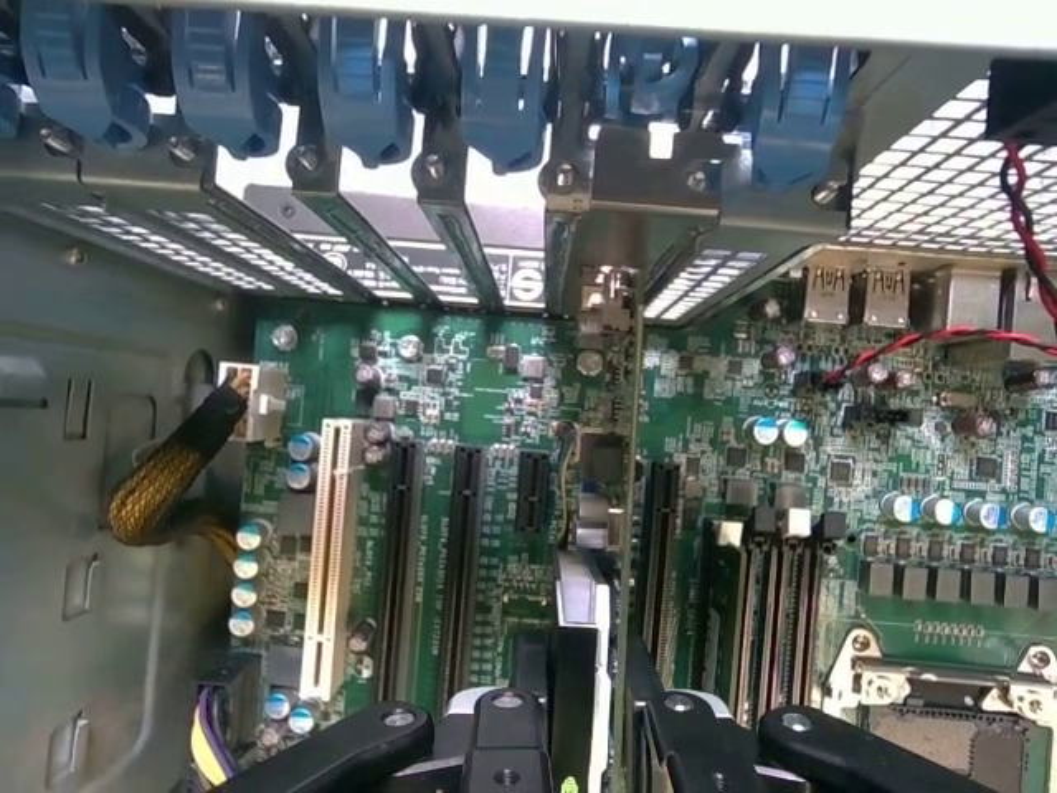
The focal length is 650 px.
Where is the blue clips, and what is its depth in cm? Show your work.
Location: (365, 85)
Endpoints: (319, 95), (406, 86)
Size in the image = sqrt((406 - 319)^2 + (95 - 86)^2) = 87 px
True size ≈ 1.2 cm
Distance = focal length * true size / size in the image = 650 * 1.2 / 87 = 9.0 cm
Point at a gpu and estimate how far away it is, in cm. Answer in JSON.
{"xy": [606, 471], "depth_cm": 15.5}
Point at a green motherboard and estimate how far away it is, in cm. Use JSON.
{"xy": [464, 380], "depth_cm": 21.2}
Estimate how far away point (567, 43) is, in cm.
9.1
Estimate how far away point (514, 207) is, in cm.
10.8
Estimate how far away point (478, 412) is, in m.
0.212
